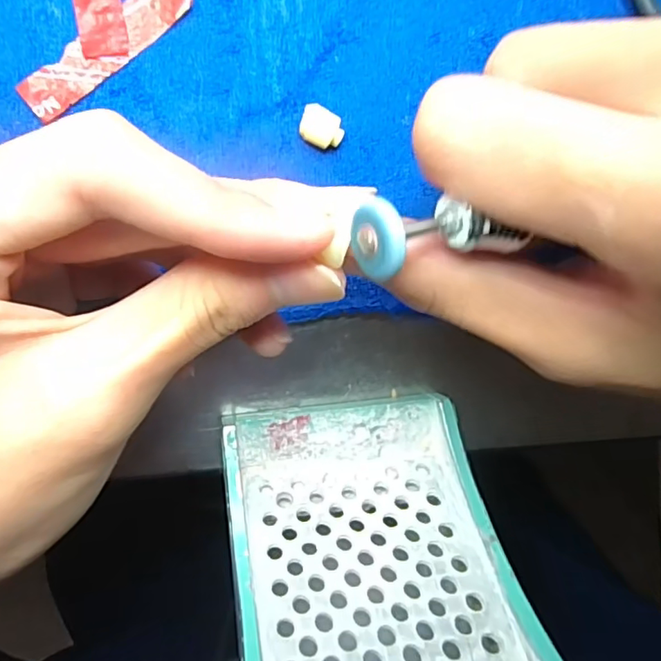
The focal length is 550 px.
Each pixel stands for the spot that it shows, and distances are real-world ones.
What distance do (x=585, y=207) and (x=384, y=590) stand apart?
0.358ft

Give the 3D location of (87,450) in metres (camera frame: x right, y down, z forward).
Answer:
(-0.050, 0.025, 0.109)

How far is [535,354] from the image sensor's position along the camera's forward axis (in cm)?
12.5

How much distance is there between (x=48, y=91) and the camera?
6.10 inches

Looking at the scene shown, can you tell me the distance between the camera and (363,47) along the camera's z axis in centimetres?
17.6

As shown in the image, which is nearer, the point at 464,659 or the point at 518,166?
the point at 518,166

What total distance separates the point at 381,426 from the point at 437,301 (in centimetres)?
6.6

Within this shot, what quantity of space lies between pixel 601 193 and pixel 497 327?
0.04 metres

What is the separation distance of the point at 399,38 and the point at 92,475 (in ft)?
0.52

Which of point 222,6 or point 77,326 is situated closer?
point 77,326

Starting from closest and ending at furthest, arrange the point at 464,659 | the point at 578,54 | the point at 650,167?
1. the point at 650,167
2. the point at 578,54
3. the point at 464,659

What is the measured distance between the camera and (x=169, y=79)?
0.16 metres

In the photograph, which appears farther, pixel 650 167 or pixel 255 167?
pixel 255 167

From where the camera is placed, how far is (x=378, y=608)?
5.82 inches

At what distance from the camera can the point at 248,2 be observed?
167 millimetres

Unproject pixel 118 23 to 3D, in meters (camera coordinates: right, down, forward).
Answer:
(-0.065, -0.093, 0.158)

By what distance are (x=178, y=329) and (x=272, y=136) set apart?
86mm

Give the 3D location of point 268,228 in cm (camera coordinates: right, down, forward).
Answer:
(-1.2, -1.9, 10.1)

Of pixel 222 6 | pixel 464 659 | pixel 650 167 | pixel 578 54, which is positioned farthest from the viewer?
pixel 222 6

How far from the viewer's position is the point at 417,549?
0.16m

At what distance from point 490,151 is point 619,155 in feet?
0.06

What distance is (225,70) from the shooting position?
0.548 feet

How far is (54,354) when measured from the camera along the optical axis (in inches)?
4.25
